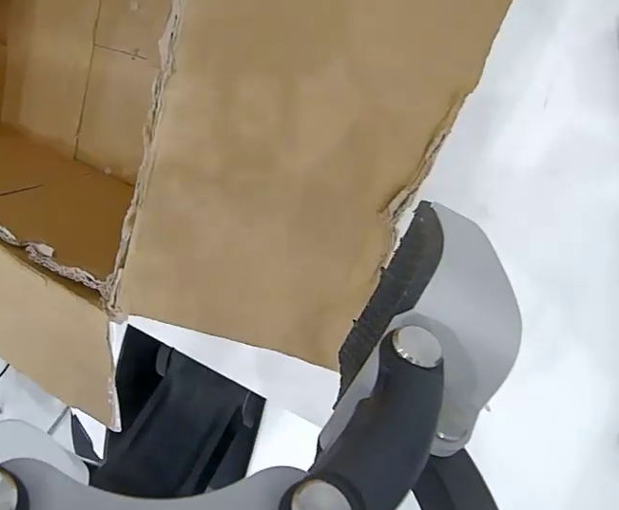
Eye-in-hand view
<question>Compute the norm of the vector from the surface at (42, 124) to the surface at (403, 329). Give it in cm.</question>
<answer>43.6 cm or so.</answer>
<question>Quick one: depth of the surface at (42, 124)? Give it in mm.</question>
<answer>I'd say 393 mm.</answer>
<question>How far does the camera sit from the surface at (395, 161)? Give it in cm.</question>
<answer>Looks like 20.6 cm.</answer>
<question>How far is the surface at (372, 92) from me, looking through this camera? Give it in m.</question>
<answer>0.191 m.</answer>
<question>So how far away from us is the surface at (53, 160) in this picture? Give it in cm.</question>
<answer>It's about 37.4 cm away.</answer>
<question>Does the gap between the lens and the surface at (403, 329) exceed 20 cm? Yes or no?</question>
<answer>no</answer>
